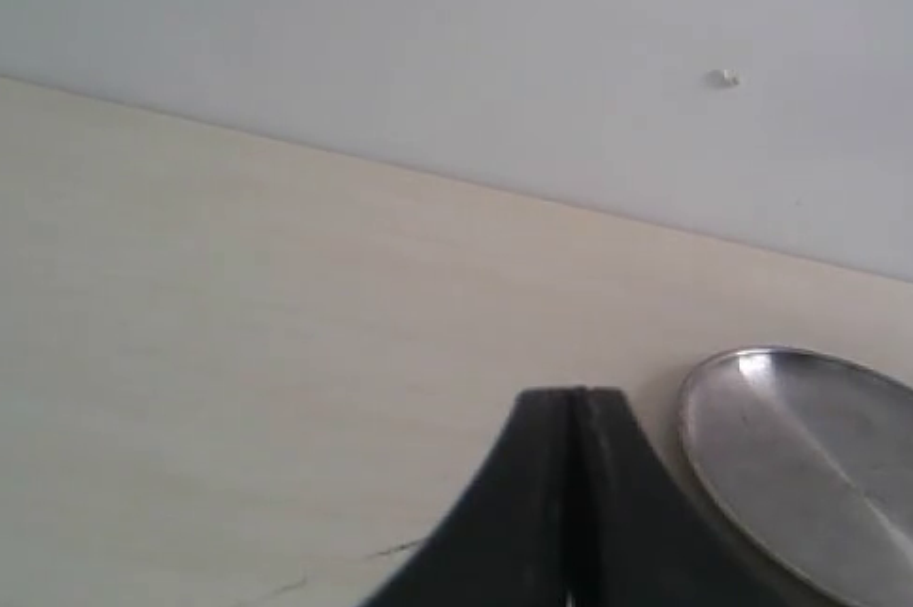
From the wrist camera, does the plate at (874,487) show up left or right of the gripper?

Right for the plate at (874,487).

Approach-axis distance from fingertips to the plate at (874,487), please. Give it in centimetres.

Estimated 30.6 cm.

